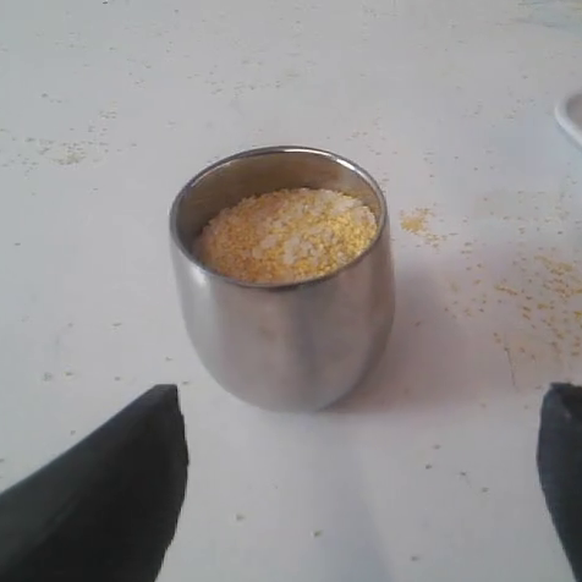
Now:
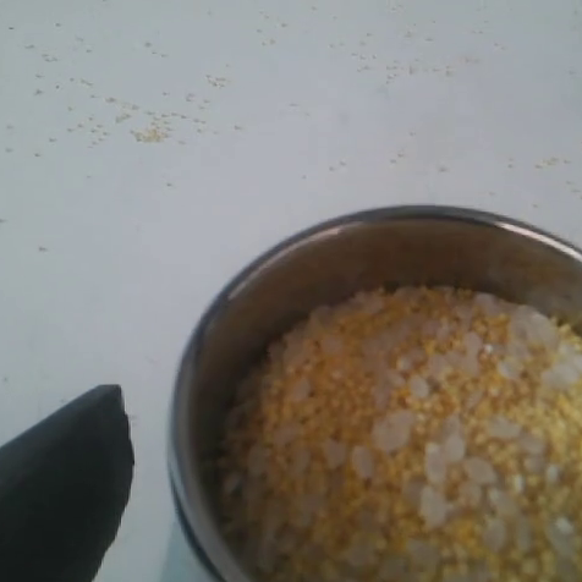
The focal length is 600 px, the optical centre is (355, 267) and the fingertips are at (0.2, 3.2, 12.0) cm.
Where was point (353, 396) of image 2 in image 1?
[248, 235]
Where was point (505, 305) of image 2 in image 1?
[313, 190]
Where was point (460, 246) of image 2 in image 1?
[286, 166]
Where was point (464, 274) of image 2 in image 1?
[292, 182]
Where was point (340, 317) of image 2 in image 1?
[235, 210]
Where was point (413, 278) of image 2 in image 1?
[268, 188]
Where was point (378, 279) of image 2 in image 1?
[250, 191]
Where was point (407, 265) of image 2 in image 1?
[263, 183]
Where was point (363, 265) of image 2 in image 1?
[241, 186]
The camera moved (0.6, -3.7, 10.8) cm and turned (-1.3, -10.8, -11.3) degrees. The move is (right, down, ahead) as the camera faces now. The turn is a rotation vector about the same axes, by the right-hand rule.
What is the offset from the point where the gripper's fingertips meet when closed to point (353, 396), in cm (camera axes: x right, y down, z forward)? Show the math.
Same point in image 1: (248, 235)
Lens distortion: small
With the camera's turn undone = (248, 235) rotated by (1.3, 10.8, 11.3) degrees = (371, 213)
Parallax in y = 213 - 396 = -183 px
Pixels from centre = 213 - 267 = -54 px
Depth = (focal length × move down - pixels from centre × move ahead) / parallax = (600 × (-3.7) - (-54) × 10.8) / (-183) = (-2220 - (-583.2)) / (-183) = -1636.8 / (-183) = 8.9 cm
Right of the camera = (x - centre x) × depth / focal length = (353 - 355) × 8.9 / 600 = 0.0 cm
Down from the camera = (y - centre y) × depth / focal length = (396 - 267) × 8.9 / 600 = 1.9 cm
From the fingertips = (right, down, depth) - fingertips = (0.0, 1.9, 8.9) - (0.2, 3.2, 12.0) = (-0.2, -1.3, -3.1) cm
Would closing now pinch that exact spot? no
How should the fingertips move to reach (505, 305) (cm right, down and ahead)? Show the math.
Same point in image 1: (313, 190)
Lens distortion: small
With the camera's turn undone = (313, 190) rotated by (1.3, 10.8, 11.3) degrees = (443, 180)
Parallax in y = 180 - 305 = -125 px
Pixels from centre = 180 - 267 = -87 px
Depth = (focal length × move down - pixels from centre × move ahead) / parallax = (600 × (-3.7) - (-87) × 10.8) / (-125) = (-2220 - (-939.6)) / (-125) = -1280.4 / (-125) = 10.2 cm
Right of the camera = (x - centre x) × depth / focal length = (505 - 355) × 10.2 / 600 = 2.5 cm
Down from the camera = (y - centre y) × depth / focal length = (305 - 267) × 10.2 / 600 = 0.6 cm
From the fingertips = (right, down, depth) - fingertips = (2.5, 0.6, 10.2) - (0.2, 3.2, 12.0) = (2.3, -2.6, -1.8) cm
Would closing now pinch that exact spot? no
